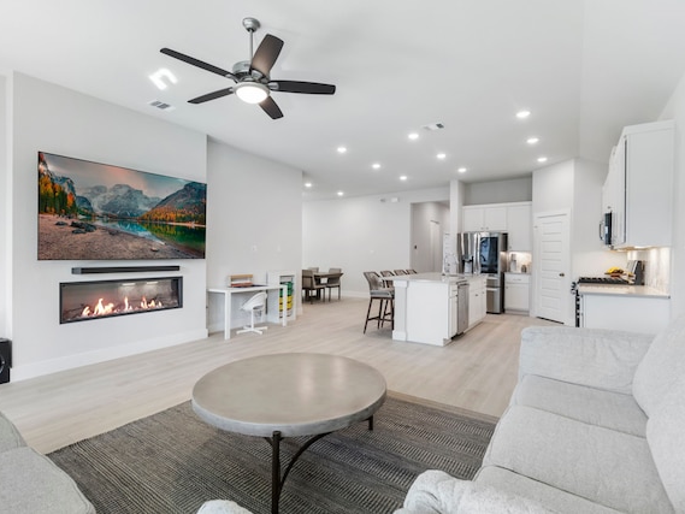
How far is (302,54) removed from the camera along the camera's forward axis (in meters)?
3.02

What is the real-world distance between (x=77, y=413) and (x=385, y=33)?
3833mm

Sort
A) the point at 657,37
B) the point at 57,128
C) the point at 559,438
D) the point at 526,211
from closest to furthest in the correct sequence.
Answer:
the point at 559,438, the point at 657,37, the point at 57,128, the point at 526,211

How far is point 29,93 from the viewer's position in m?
3.40

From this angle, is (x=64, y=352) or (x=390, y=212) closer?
(x=64, y=352)

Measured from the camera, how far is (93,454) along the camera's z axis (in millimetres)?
2113

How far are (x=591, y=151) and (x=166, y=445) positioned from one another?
690 centimetres

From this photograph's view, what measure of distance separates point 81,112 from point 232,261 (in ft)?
9.42

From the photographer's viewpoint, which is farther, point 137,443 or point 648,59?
point 648,59

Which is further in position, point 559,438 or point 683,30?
point 683,30

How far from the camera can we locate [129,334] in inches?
166

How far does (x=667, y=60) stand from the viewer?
3.00m

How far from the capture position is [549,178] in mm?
6900

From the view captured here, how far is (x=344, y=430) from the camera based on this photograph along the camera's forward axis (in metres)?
2.50

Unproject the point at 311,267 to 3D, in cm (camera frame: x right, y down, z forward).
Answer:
(-100, 34, 1105)

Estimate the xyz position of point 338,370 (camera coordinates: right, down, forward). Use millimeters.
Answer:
(-29, 792, 2456)

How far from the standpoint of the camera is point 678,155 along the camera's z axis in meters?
3.15

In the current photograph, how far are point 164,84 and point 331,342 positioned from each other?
372cm

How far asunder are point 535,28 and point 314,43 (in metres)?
1.68

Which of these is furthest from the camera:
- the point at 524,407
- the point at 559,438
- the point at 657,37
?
the point at 657,37

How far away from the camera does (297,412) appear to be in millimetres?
1798

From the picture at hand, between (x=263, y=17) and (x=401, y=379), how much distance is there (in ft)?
11.0

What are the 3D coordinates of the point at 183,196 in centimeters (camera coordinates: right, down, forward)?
(-219, -83, 475)
